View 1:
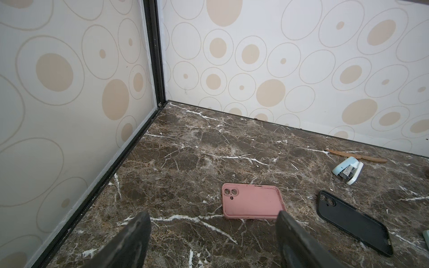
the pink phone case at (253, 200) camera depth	36.1 cm
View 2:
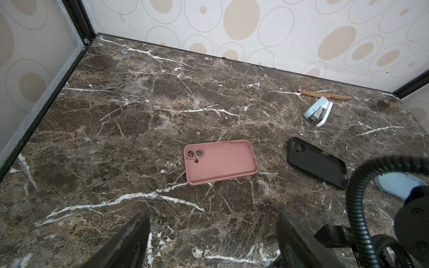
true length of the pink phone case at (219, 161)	15.3 cm
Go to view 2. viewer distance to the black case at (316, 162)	35.9 cm
